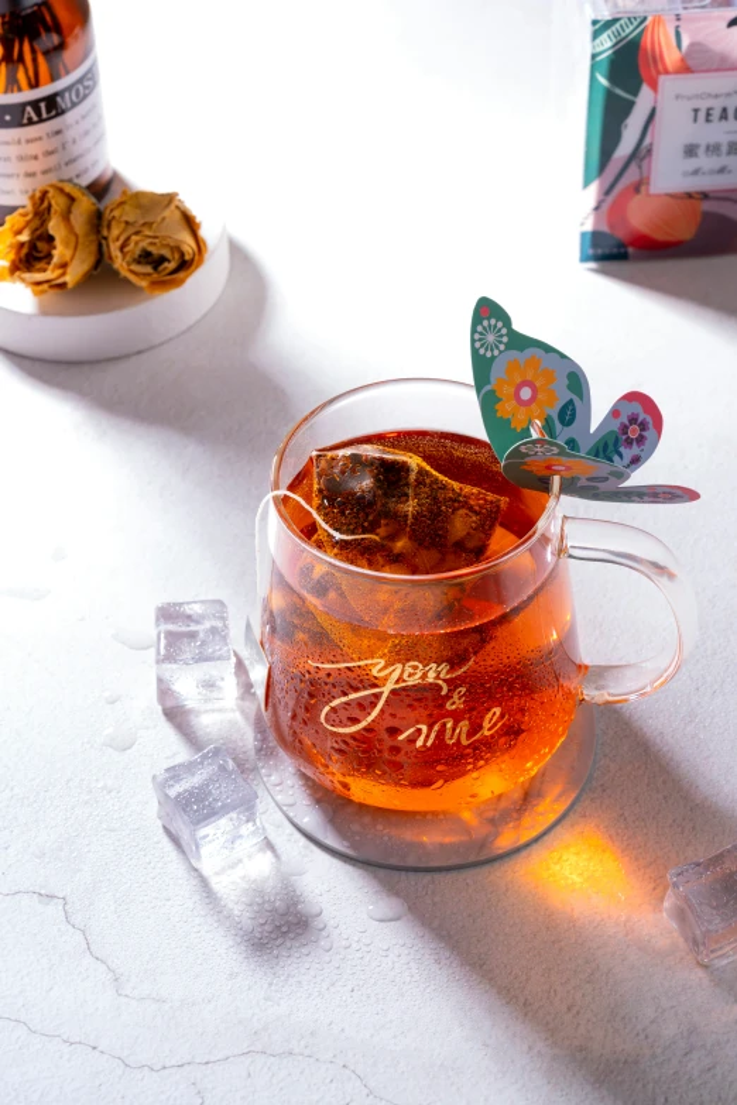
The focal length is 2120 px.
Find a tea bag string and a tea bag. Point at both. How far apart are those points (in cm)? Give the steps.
Tea bag string: pixel (309, 511), depth ≈ 55.2 cm
Tea bag: pixel (400, 512), depth ≈ 53.7 cm
Gap across the image ≈ 2.3 cm
Depth gap = 55.2 - 53.7 = 1.5 cm
Distance = √(gap across the image² + depth gap²) = √(2.3² + 1.5²) = 2.7 cm
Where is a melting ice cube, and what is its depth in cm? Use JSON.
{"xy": [209, 809], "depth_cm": 57.3}
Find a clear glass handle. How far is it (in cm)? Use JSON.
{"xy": [652, 570], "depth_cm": 54.1}
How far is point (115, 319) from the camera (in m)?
0.723
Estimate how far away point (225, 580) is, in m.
0.654
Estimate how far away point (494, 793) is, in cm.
57.9
